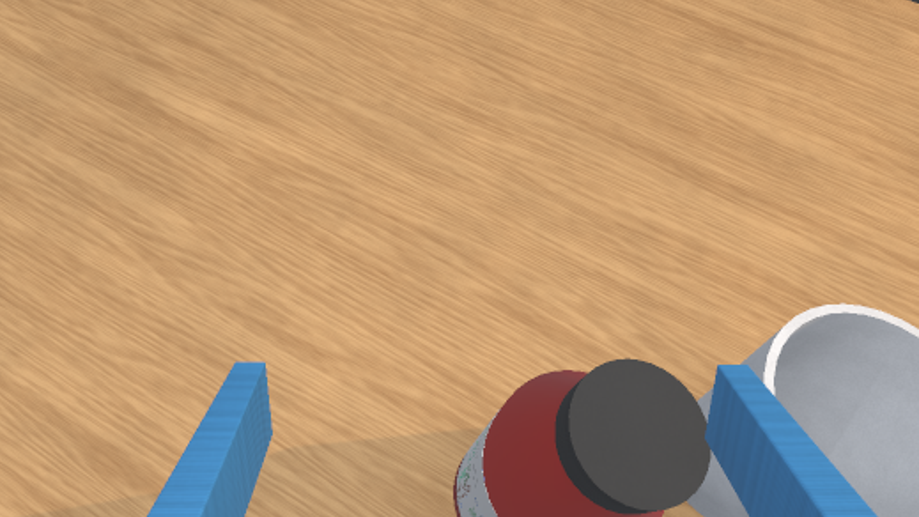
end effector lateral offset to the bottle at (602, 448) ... right: 1.0 inches
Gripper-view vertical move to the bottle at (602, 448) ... down
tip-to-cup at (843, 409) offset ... right: 5.8 inches, down: 3.4 inches, forward: 4.2 inches
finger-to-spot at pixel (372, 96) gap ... 11.1 inches
